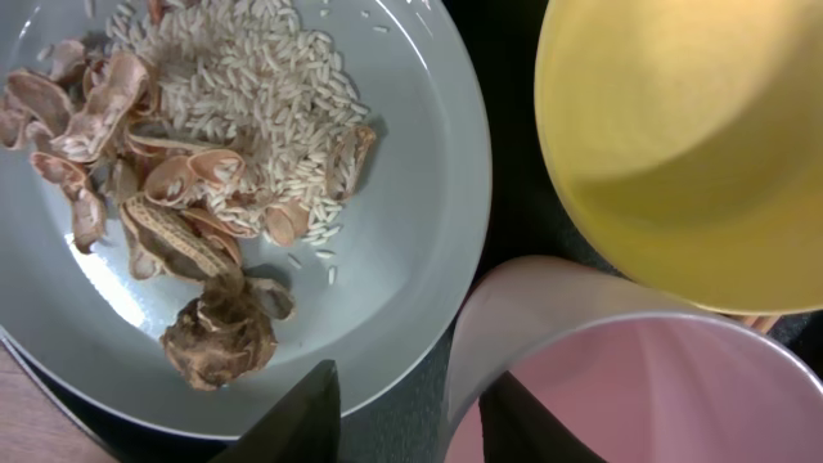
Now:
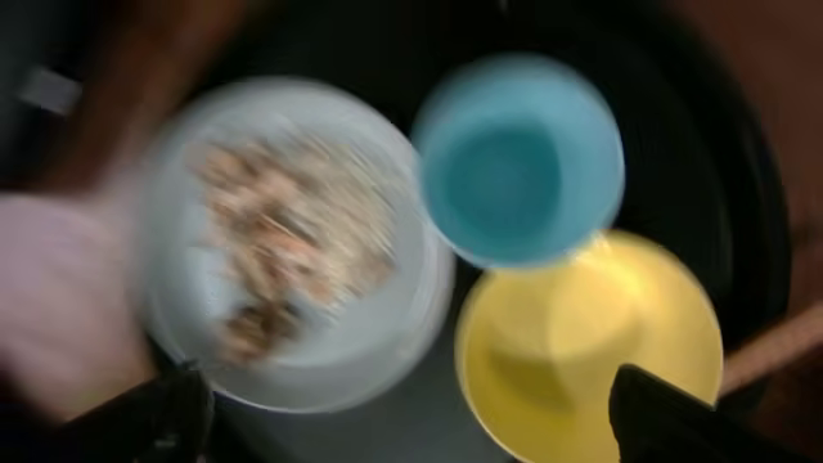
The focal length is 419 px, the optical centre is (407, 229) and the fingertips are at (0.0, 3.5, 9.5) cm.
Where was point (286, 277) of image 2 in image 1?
[224, 226]
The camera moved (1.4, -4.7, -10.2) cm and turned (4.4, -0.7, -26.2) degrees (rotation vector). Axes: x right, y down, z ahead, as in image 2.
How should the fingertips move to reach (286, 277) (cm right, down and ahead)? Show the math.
Match in image 1: (224, 226)
Lens distortion: small
Without the rotation = (224, 226) rotated by (-4.4, 0.7, 26.2) degrees = (244, 178)
Shift in y = 178 − 277 = -99 px
Pixels from centre = 178 − 229 = -51 px
Depth = (focal length × move down − pixels from centre × move ahead) / shift = (419 × (-4.7) − (-51) × (-10.2)) / (-99) = (-1969.3 − 520.2) / (-99) = -2489.5 / (-99) = 25.1 cm
Right of the camera = (x − centre x) × depth / focal length = (286 − 407) × 25.1 / 419 = -7.2 cm
Down from the camera = (y − centre y) × depth / focal length = (277 − 229) × 25.1 / 419 = 2.9 cm
Offset = (right, down, depth) − fingertips = (-7.2, 2.9, 25.1) − (0.0, 3.5, 9.5) = (-7.2, -0.6, 15.6) cm
Between the fingers? no
